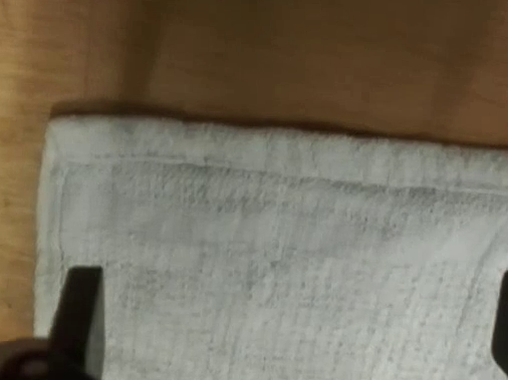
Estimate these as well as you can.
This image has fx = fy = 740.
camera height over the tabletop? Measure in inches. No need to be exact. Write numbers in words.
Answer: Eight inches.
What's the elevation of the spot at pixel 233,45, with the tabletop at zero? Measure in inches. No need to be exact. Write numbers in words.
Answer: Zero inches.
